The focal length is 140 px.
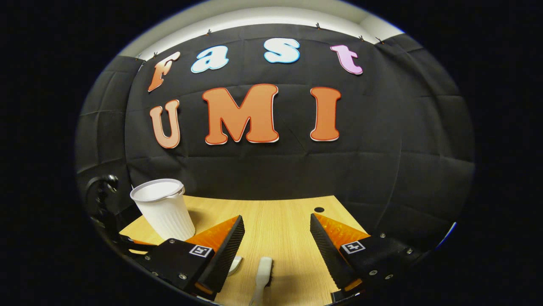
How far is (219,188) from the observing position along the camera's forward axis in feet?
2.305

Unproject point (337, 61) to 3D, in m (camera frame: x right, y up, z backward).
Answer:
(0.347, 0.575, -0.489)

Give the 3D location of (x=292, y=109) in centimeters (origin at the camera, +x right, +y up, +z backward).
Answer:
(9.0, 24.0, -57.4)

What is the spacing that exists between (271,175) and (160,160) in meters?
0.655

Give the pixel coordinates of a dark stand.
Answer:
(102, 199)

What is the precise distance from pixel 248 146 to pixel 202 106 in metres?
0.328

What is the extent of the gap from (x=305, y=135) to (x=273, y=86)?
29.5cm

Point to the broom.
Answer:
(262, 274)

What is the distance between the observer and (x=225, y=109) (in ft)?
1.850

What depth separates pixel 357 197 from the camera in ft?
2.222

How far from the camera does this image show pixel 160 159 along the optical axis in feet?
1.944

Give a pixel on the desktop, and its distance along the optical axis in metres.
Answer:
[280,221], 0.542 metres

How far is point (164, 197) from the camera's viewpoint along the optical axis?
0.974ft

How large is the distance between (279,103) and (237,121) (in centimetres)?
21.1

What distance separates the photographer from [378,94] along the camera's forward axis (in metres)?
0.527

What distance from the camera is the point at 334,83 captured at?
53.1 cm

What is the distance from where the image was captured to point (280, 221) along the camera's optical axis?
537 mm
